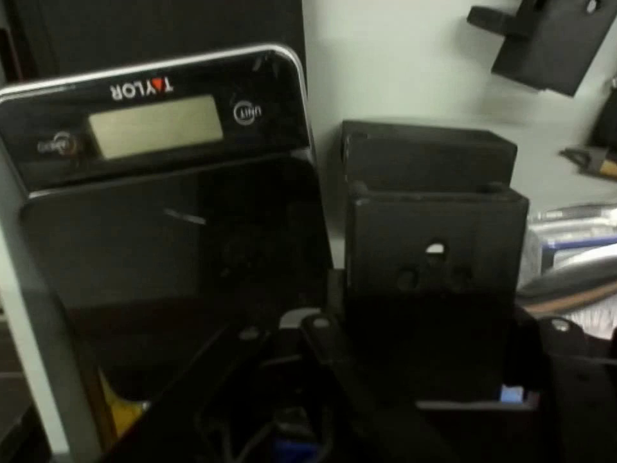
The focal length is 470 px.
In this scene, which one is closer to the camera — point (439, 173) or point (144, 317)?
point (439, 173)

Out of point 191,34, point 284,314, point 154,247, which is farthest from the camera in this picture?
point 284,314

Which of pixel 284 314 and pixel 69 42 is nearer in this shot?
pixel 69 42

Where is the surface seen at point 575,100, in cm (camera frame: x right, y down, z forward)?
(14.4, -7.1, 25.2)

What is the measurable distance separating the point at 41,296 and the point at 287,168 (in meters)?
0.157

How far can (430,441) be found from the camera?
0.246ft

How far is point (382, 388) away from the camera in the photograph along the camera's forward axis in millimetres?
92

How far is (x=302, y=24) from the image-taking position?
23.2 centimetres

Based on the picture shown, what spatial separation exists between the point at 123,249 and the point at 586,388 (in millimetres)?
218

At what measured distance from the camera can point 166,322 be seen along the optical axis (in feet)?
0.887

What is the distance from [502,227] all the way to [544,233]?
0.163 meters

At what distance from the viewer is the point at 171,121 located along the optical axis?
0.226 m

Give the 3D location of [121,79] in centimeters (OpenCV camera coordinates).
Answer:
(-8.5, -6.9, 21.7)

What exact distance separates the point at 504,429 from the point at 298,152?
0.169m

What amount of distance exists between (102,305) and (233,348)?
17.8cm

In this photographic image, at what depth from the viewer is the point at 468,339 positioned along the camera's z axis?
0.424 feet

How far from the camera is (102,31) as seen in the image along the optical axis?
0.738 feet

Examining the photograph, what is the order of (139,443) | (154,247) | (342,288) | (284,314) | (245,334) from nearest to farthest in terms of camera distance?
1. (139,443)
2. (245,334)
3. (342,288)
4. (154,247)
5. (284,314)

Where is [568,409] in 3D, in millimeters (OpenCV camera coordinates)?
(47, 32, 85)

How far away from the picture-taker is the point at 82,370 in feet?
1.007

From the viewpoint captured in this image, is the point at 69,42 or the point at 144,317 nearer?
the point at 69,42

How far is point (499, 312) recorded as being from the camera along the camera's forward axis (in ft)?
0.423

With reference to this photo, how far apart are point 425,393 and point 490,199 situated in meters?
0.059
